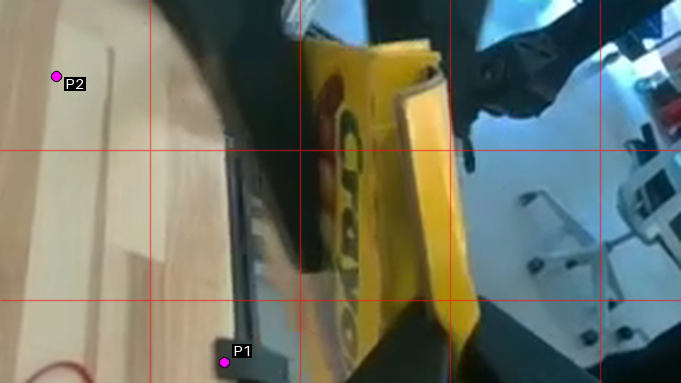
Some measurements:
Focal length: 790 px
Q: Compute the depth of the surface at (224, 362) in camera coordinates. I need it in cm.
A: 48.4 centimetres
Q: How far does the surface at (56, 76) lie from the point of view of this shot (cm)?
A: 50.1 centimetres
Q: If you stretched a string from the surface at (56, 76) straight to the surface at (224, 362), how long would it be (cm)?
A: 20.7 centimetres
